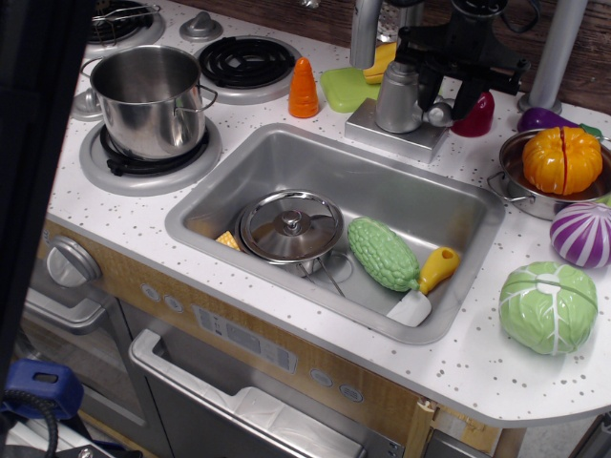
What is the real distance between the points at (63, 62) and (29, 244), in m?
0.051
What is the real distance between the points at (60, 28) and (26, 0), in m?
0.010
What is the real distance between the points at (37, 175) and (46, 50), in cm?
3.3
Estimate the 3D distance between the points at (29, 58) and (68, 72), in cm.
1.1
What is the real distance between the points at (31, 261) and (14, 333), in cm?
2.4
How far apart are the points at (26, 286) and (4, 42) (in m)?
0.069
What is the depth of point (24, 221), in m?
0.154
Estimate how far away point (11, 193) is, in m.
0.147
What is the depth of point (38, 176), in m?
0.151
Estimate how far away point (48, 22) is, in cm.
13.3
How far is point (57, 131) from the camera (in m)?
0.149
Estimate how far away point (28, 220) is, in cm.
15.5
